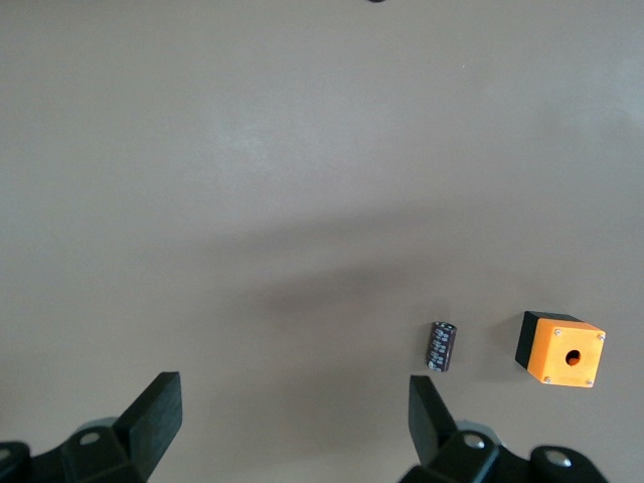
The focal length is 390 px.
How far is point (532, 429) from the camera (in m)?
0.585
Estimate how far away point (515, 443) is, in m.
0.587
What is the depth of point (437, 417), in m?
0.117
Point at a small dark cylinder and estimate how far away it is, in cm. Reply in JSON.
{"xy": [442, 346], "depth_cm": 52.5}
